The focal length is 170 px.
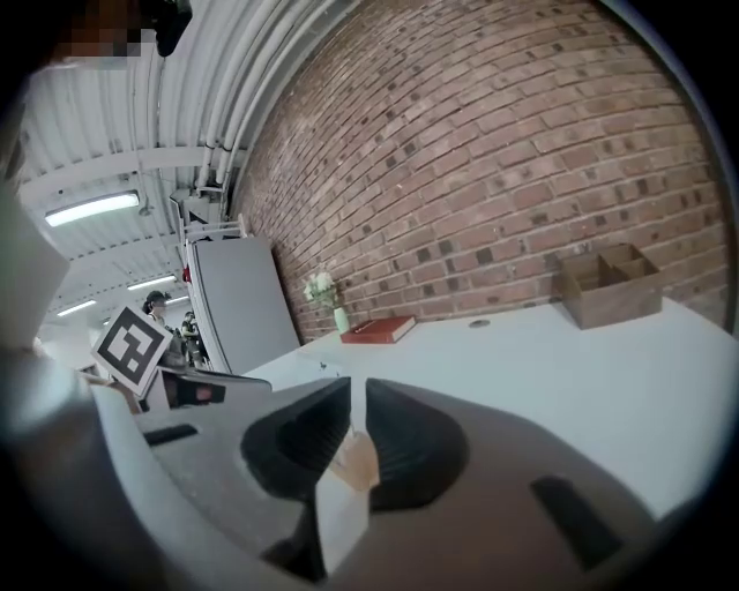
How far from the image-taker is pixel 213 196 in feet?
5.08

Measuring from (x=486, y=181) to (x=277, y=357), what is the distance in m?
1.30

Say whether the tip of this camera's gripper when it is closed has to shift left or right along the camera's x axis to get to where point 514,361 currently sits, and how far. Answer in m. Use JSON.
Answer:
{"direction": "right", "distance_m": 0.257}

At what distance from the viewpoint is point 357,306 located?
793 millimetres

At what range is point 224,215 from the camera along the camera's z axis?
188.7cm

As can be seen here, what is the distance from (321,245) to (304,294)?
373mm

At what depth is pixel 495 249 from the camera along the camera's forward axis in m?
0.40

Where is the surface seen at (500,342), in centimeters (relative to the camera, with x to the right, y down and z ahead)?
(28.0, 9.8, 29.1)

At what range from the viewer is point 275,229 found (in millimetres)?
1147

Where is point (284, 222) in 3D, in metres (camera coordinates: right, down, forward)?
(-0.508, -0.471, 1.045)

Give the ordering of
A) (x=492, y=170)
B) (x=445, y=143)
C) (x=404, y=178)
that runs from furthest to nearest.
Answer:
(x=404, y=178) > (x=445, y=143) > (x=492, y=170)

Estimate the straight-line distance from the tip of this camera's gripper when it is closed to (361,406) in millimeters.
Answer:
195

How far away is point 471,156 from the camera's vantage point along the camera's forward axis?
0.36 meters

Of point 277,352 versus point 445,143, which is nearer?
point 445,143

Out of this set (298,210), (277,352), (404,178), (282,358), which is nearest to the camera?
(404,178)

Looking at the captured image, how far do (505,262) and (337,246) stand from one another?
64.9 cm

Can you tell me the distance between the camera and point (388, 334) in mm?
500

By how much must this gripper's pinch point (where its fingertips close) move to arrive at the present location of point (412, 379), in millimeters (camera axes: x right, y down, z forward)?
(102, 107, 193)

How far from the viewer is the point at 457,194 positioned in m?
0.42

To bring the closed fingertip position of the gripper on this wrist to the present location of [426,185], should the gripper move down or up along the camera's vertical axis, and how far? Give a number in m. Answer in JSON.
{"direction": "up", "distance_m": 0.390}

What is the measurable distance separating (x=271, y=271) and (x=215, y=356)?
2.076ft

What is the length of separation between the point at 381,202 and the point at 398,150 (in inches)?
7.58

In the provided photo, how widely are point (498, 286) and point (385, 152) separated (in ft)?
1.89

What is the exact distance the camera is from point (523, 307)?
0.38 meters

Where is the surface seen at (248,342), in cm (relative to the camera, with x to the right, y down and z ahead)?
(-66.9, 28.7, 90.8)

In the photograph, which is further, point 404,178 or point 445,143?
point 404,178

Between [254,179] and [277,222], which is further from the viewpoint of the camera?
[254,179]
